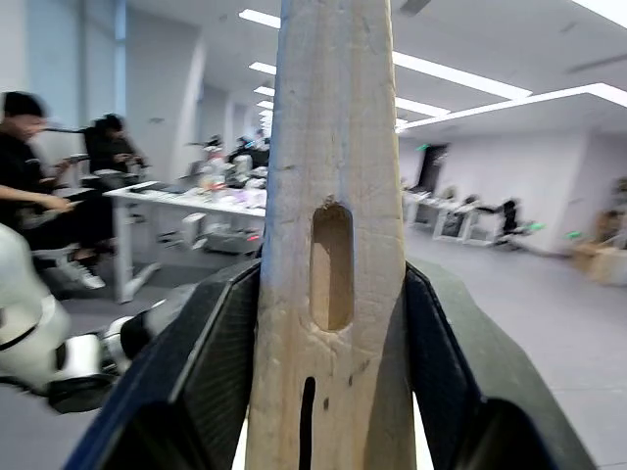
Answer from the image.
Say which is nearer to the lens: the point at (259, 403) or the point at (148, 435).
The point at (148, 435).
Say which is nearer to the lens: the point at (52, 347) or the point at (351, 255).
The point at (351, 255).
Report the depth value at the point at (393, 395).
7.3 centimeters.
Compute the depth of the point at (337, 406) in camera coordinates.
7.2 centimeters.
